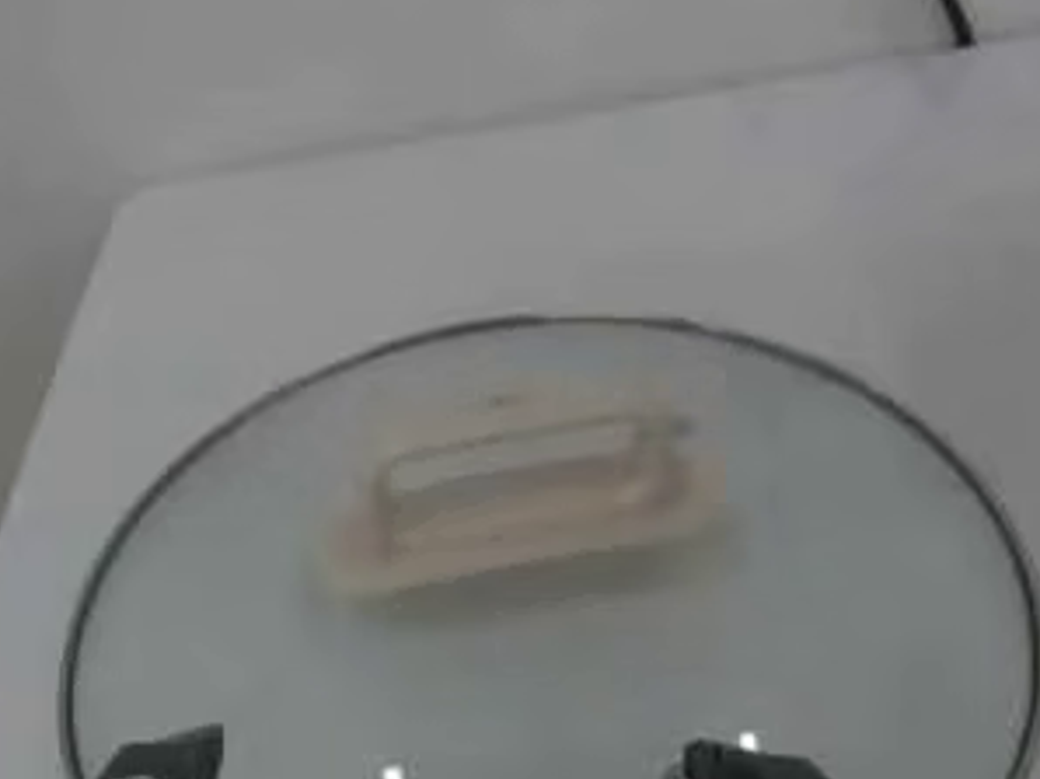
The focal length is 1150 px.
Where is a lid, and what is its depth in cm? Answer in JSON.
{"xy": [549, 550], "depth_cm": 31.2}
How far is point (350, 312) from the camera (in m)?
0.486
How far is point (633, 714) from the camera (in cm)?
30.3
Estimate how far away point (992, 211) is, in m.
0.469
